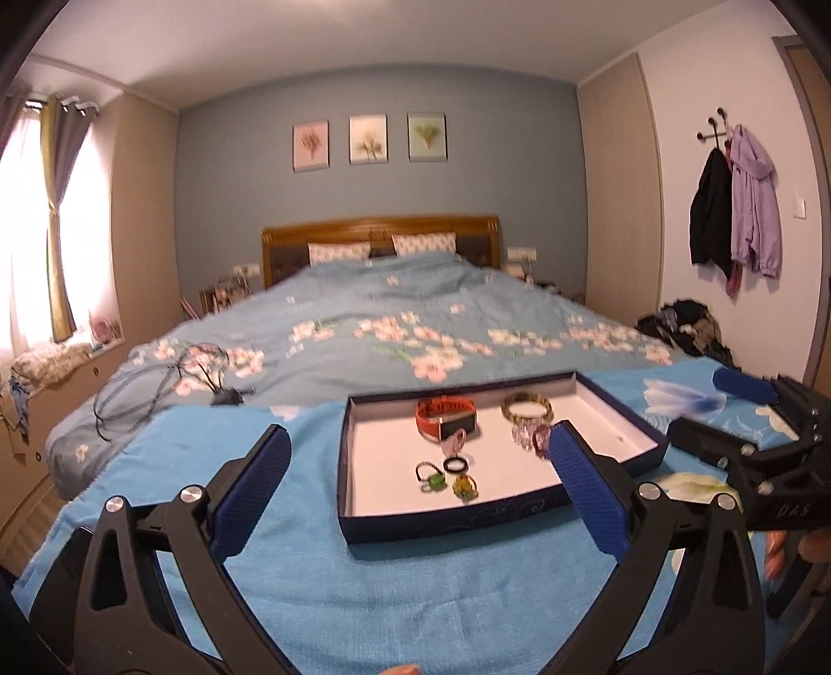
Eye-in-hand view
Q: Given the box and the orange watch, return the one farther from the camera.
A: The orange watch is the farther one.
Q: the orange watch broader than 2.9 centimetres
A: Yes
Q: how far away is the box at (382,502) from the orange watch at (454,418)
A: Around 11.7 centimetres.
